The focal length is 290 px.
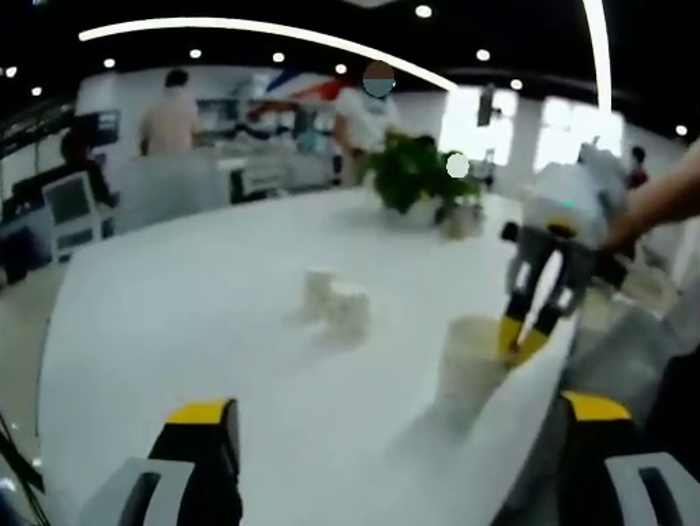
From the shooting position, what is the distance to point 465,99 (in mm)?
4858

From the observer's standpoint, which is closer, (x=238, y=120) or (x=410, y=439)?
(x=410, y=439)

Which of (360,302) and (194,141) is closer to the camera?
(360,302)

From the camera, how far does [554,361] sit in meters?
0.353

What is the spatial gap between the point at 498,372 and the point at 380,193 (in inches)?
30.41

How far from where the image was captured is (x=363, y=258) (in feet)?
2.240

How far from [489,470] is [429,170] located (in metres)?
0.761

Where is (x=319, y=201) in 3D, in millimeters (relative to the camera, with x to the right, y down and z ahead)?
(-130, -259, 1213)

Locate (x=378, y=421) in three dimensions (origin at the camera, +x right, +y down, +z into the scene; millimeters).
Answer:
(27, 172, 283)

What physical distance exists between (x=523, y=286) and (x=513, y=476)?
19.9 centimetres

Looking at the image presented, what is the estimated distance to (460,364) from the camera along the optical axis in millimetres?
233

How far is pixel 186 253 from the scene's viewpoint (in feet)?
2.219

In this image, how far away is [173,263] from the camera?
2.044ft

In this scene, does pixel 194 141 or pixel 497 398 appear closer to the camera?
pixel 497 398

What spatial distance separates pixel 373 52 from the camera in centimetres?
359.5

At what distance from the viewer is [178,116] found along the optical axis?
1739 mm

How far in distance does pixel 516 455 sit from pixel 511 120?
5731 mm
